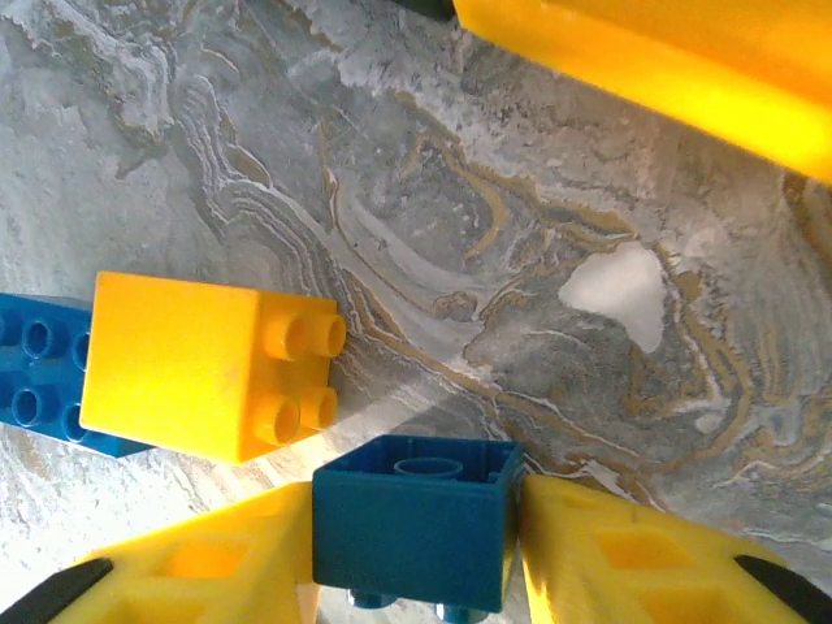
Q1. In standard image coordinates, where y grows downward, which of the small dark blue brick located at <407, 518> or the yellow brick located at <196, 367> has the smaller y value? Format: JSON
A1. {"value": "the yellow brick"}

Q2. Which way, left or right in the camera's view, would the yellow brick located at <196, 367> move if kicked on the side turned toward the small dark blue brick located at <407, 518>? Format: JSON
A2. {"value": "left"}

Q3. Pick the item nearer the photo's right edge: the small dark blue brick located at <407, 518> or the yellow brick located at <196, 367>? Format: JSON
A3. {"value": "the small dark blue brick"}

